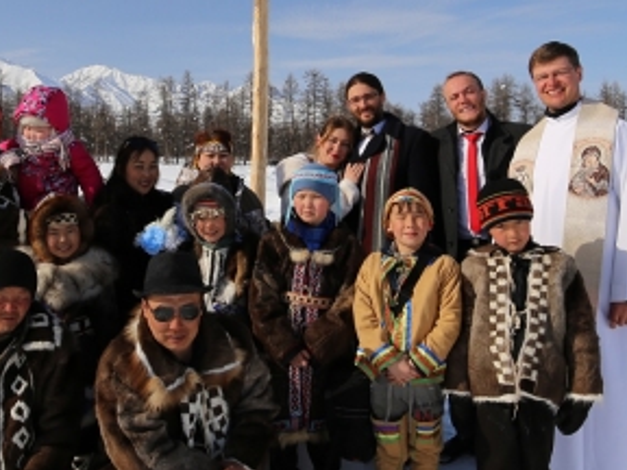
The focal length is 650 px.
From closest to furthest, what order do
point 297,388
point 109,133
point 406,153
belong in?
point 297,388 < point 406,153 < point 109,133

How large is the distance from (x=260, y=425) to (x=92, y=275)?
1225 millimetres

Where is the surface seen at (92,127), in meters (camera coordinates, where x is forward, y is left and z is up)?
(68.11, 24.30, 11.92)

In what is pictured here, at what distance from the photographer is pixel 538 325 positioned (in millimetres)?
3268

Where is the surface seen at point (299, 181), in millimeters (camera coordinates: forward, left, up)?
(3522, 87, 305)

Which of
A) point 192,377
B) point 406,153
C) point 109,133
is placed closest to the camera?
point 192,377

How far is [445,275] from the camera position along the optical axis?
347cm

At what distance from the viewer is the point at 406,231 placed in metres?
3.44

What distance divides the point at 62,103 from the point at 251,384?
2.50 metres

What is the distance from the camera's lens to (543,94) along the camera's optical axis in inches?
151

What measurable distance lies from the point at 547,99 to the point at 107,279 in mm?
2728

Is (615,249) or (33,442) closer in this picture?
(33,442)

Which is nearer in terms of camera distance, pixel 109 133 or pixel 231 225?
pixel 231 225

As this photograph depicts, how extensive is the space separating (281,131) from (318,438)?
200 feet

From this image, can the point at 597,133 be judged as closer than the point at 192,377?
No

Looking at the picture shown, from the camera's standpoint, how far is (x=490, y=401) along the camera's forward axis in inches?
131

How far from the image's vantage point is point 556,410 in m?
3.30

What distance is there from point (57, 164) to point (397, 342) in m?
2.55

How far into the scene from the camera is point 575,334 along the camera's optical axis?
3283 millimetres

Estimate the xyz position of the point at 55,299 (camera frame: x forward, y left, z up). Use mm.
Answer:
(3387, 1376, -329)

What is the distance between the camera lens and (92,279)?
3.54m

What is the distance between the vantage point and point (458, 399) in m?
3.45

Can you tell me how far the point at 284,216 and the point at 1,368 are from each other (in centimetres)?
162
